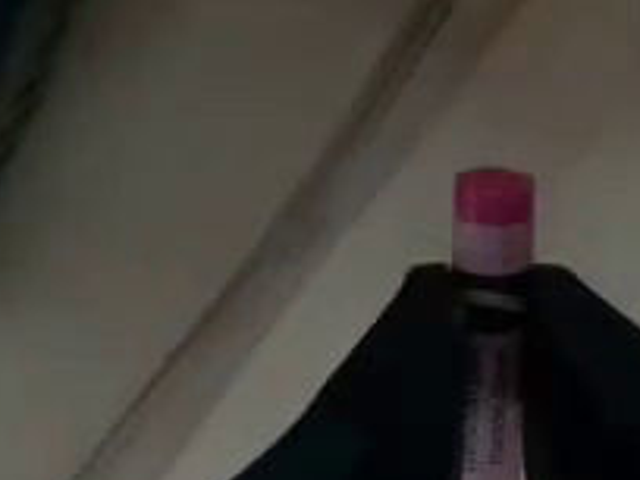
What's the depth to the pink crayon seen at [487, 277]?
Around 3.8 in.
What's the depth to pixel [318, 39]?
Around 5.1 in.
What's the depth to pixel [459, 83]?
Around 5.0 in.
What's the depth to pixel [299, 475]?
Around 2.6 in.
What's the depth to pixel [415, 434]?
Around 2.7 in.
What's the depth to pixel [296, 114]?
Around 5.3 in.
